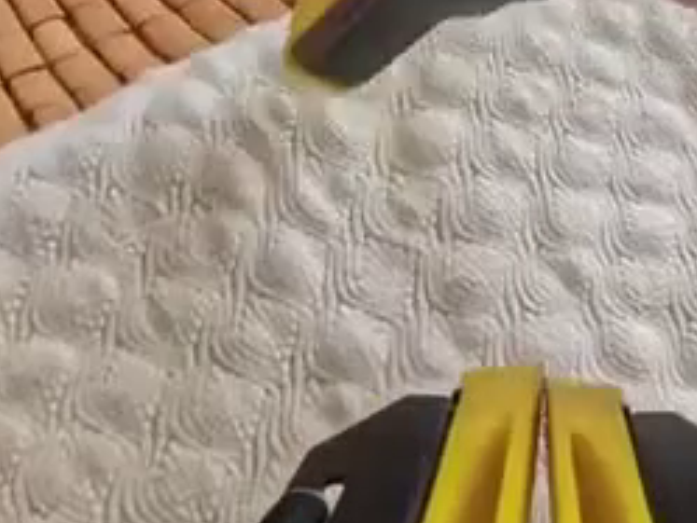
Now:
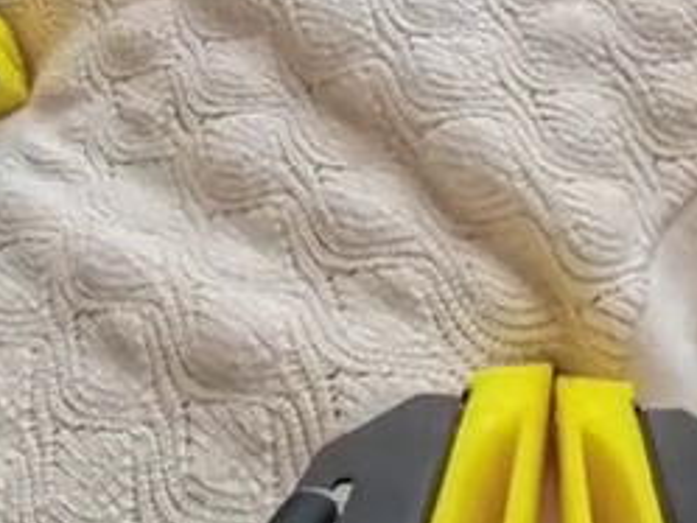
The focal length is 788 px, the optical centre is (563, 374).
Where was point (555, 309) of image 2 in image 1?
hidden
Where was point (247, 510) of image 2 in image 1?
out of view
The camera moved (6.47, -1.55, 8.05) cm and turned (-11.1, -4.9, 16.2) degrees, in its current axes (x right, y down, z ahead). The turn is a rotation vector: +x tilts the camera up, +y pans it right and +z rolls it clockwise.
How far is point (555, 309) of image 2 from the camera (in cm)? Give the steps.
Match in image 1: hidden, so can't triangulate
Depth: about 18.5 cm
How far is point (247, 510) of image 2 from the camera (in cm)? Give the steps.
Match in image 1: out of view, so can't triangulate
Depth: about 16.9 cm
